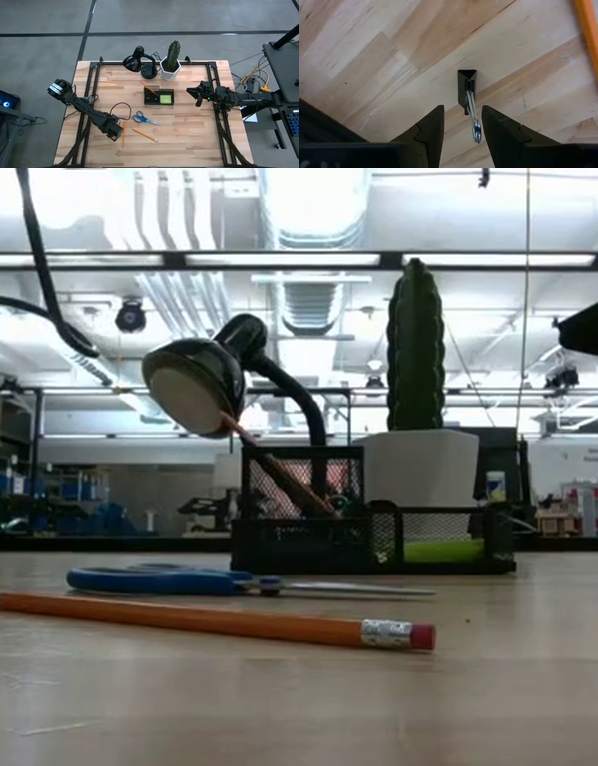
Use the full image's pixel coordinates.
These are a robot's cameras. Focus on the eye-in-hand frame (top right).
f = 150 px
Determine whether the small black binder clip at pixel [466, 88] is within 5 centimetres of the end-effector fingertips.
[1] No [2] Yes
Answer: 2
